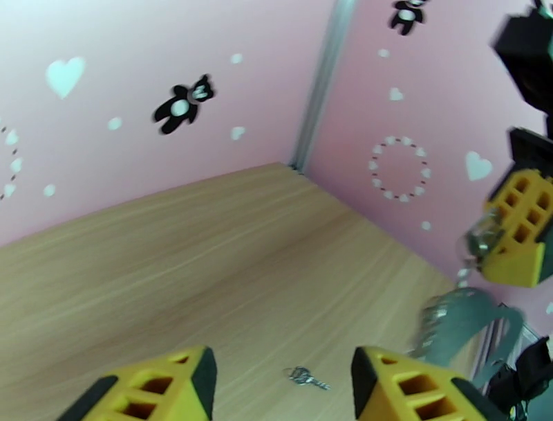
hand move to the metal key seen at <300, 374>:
2.2cm to the right, 25.0cm down and 14.6cm forward
